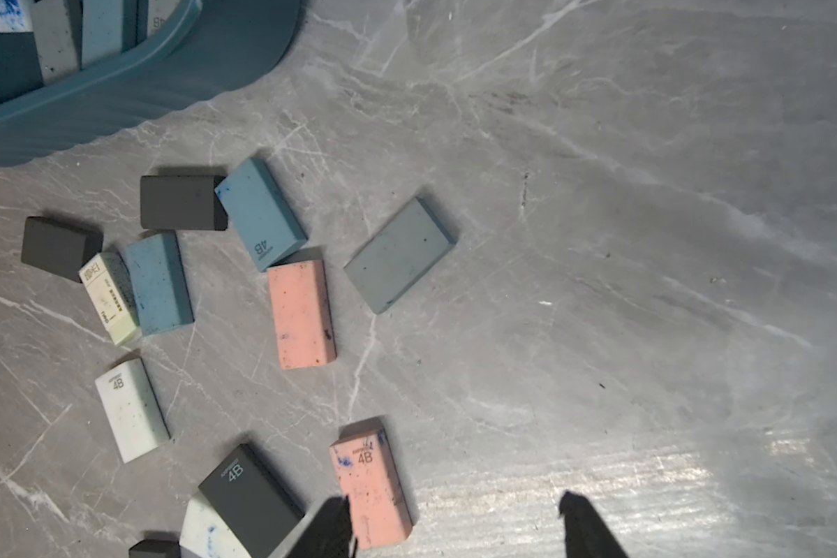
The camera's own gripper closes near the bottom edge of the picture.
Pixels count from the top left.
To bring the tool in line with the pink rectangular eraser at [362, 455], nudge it left.
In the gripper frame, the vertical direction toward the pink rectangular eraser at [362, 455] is down.
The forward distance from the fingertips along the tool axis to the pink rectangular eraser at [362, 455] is 8.5 cm.
